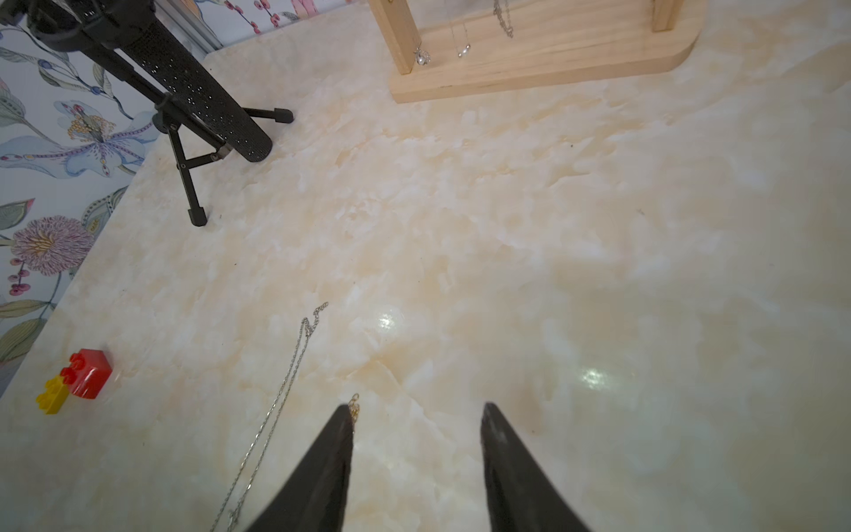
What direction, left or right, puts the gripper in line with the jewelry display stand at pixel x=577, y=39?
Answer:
right
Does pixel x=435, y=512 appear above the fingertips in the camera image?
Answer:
no
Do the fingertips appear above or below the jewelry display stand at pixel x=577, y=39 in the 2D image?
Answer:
below
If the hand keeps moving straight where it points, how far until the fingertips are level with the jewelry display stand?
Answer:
21.4 cm
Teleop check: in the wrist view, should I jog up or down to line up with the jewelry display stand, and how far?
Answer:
up by 12.5 cm
